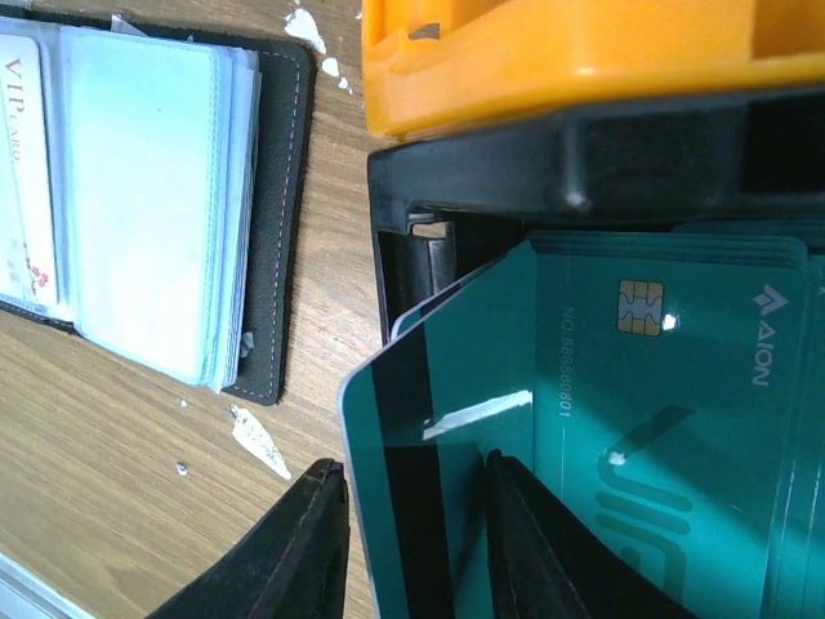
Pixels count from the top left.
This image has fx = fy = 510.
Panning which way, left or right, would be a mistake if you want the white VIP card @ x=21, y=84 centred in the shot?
right
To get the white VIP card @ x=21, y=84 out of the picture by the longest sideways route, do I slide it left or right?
right
